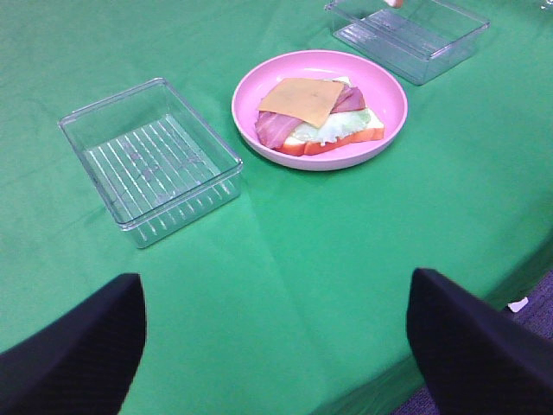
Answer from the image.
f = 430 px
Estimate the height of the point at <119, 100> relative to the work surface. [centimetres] Its height is 4.5cm.
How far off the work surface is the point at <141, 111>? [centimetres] It's 2.0cm up.
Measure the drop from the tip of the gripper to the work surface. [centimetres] The tips are 24.3cm up.
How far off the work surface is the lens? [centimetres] The camera is at 35.6cm.
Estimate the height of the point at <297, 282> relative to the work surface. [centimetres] It's 0.0cm up.
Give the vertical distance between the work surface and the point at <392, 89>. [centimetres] It's 2.7cm up.
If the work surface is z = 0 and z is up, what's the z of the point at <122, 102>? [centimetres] It's 4.1cm up.
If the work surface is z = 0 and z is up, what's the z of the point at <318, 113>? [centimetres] It's 3.5cm up.
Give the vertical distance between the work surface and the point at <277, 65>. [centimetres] Its height is 2.7cm.
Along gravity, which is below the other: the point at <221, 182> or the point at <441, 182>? The point at <441, 182> is lower.
